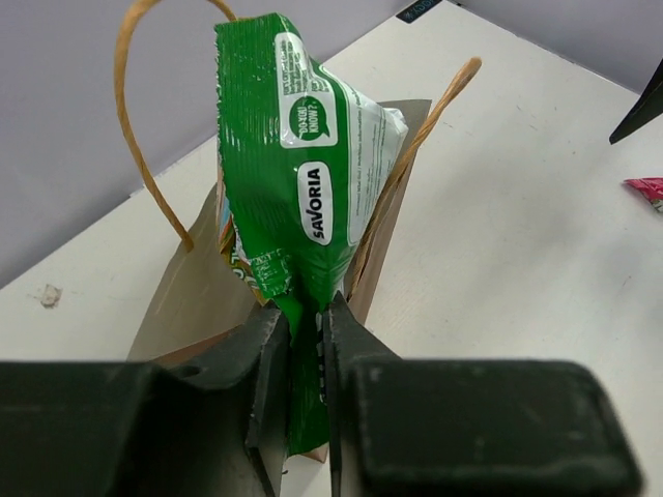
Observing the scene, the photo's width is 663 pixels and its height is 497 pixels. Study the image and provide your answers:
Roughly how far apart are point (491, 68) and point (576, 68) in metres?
0.148

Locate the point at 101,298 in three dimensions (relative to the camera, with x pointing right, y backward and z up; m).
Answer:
(-0.258, -0.469, -0.054)

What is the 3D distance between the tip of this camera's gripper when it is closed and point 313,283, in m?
0.032

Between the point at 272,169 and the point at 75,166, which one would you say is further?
the point at 75,166

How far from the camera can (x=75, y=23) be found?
14.64 inches

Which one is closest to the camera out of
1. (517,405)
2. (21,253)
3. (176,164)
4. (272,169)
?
(517,405)

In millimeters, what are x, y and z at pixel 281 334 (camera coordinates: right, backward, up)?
(-11, -105, -21)

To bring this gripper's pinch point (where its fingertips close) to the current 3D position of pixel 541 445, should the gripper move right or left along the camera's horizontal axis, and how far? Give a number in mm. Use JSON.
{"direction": "right", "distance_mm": 22}

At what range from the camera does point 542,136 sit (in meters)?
0.609

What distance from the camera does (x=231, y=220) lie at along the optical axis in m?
0.121

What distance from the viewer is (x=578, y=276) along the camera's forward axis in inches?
19.61

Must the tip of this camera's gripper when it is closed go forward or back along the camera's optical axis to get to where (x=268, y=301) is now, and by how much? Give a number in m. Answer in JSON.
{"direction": "back", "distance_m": 0.029}

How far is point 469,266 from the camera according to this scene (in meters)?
0.501

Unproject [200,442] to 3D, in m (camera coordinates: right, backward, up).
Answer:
(-0.016, -0.053, -0.025)

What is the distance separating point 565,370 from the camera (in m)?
0.035

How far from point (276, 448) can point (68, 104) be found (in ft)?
1.475

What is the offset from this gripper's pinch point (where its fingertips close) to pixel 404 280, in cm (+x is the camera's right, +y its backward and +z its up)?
(10.3, -34.1, -1.7)

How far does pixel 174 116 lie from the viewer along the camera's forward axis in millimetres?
526

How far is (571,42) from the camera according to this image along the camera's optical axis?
2.351 feet

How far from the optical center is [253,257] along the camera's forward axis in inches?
4.61

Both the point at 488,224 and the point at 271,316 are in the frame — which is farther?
the point at 488,224

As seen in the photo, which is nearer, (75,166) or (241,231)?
(241,231)

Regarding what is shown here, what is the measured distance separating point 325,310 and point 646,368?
0.498 metres

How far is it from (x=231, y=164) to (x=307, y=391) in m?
0.070

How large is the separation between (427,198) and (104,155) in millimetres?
411

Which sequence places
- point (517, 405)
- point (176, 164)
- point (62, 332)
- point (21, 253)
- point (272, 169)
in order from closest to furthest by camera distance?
1. point (517, 405)
2. point (272, 169)
3. point (62, 332)
4. point (21, 253)
5. point (176, 164)

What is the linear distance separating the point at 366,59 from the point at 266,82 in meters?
0.649
